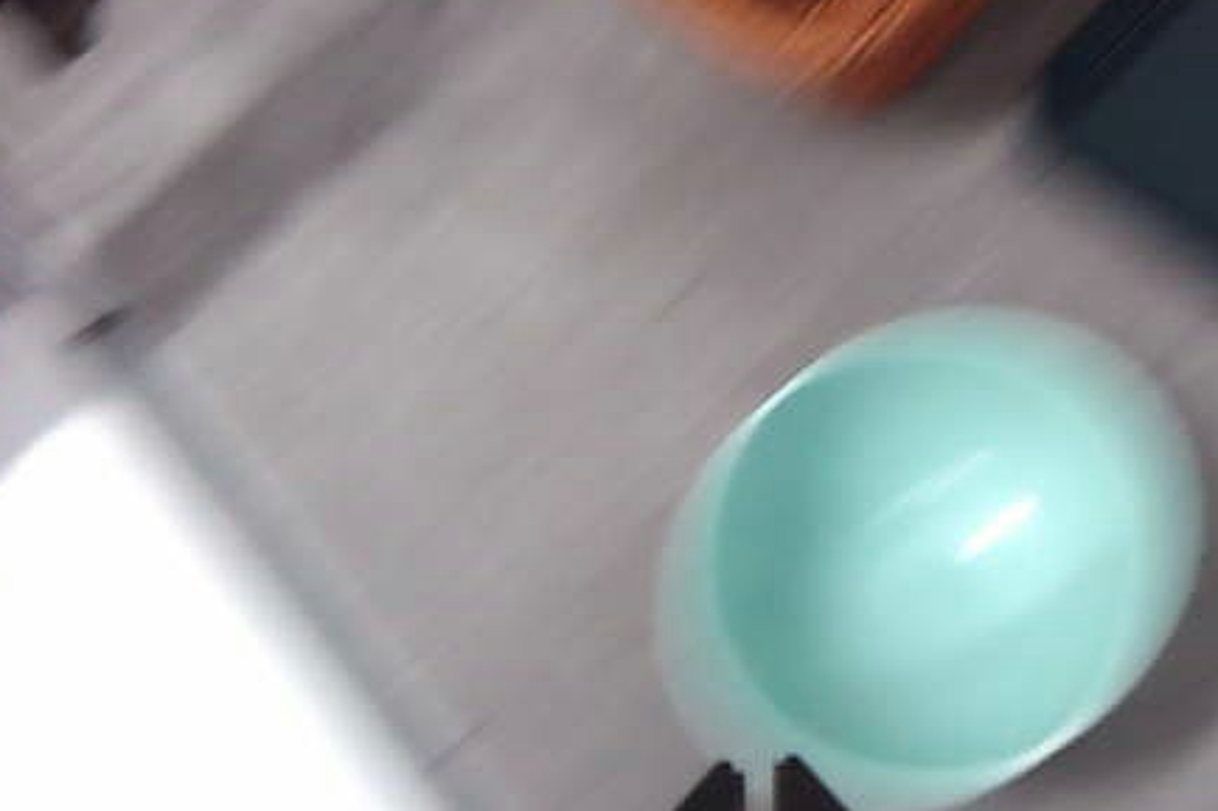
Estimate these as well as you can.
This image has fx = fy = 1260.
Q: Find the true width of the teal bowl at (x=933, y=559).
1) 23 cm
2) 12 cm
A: 2) 12 cm
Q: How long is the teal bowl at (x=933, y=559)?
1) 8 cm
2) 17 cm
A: 2) 17 cm
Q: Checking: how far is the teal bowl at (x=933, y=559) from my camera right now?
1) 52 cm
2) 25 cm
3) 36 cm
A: 3) 36 cm
